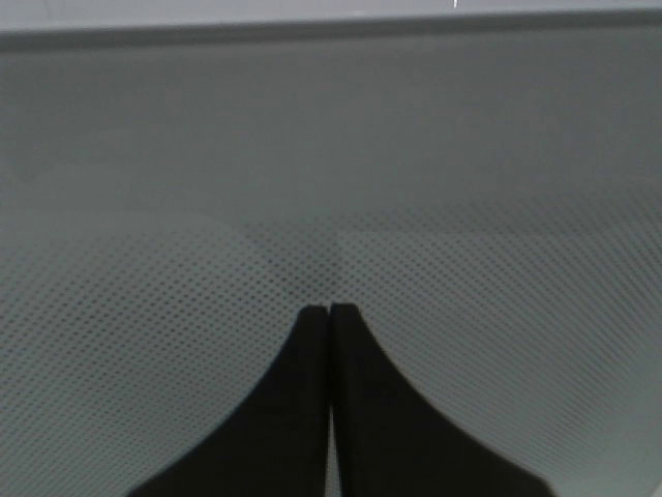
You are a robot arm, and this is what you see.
Tell me the distance from the viewpoint to the spot at pixel (310, 353). [inches]
3.7 in
please estimate depth for the spot at pixel (407, 439)
[inches]
2.7 in
How far into the scene is the spot at pixel (409, 390), counting from the camera? [inches]
3.2 in
Judge whether the spot at pixel (345, 328) lies more than 7.9 in away from the camera. (yes/no)
no
What is the distance between the spot at pixel (310, 353) and the spot at pixel (328, 354), measured point to point? [inches]
0.2 in
Guess how far the spot at pixel (402, 425) is from the lens. [inches]
2.8 in
Say the depth of the spot at pixel (328, 354). [inches]
3.9 in
